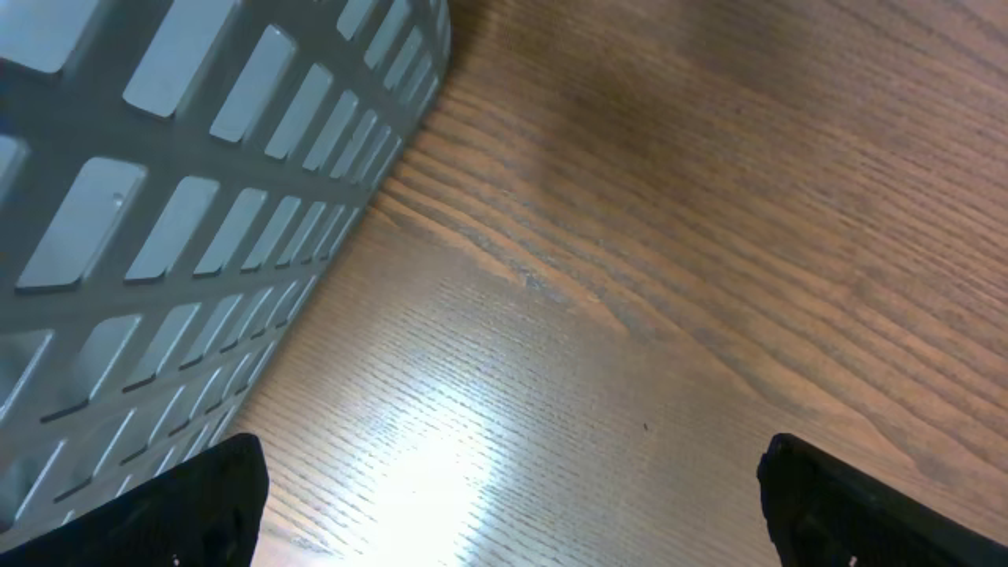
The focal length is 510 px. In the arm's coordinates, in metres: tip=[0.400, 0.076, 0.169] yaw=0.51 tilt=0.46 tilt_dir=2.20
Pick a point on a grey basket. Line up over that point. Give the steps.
Grey basket: at (211, 117)
Where the gripper would land: (525, 346)
Gap right in the image ≈ -0.061 m
Gap up in the image ≈ 0.067 m
Image right, in the arm's axes = (cos(yaw), sin(yaw)) = (cos(0.51), sin(0.51)) = (0.873, 0.488)
Image up, in the arm's axes = (-sin(yaw), cos(yaw)) = (-0.488, 0.873)
Move = gap right × image right + gap up × image up = -0.061 × (0.873, 0.488) + 0.067 × (-0.488, 0.873) = (-0.086, 0.029) m
Target = tip + move = (0.400, 0.076) + (-0.086, 0.029) = (0.314, 0.105) m
Distance to move = √((-0.086)² + 0.029²) = 0.091 m
Lined up to begin with (within 0.02 m)? 0.091 ≥ 0.02, so no
